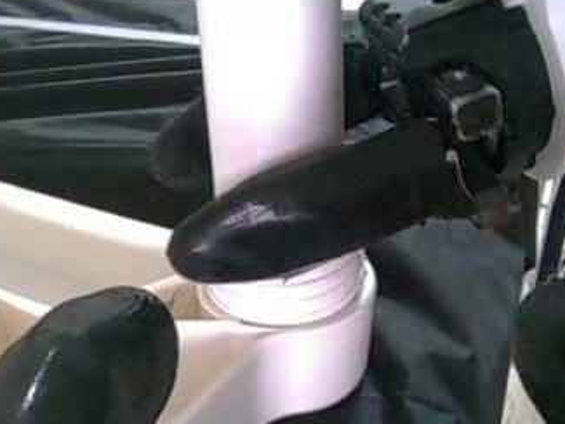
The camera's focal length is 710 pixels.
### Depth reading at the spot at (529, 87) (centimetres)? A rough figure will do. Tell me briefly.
Looks like 18 cm.

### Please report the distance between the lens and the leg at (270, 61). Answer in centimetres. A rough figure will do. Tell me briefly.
17 cm or so.

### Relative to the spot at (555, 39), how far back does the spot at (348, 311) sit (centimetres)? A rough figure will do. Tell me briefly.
Around 6 cm deeper.

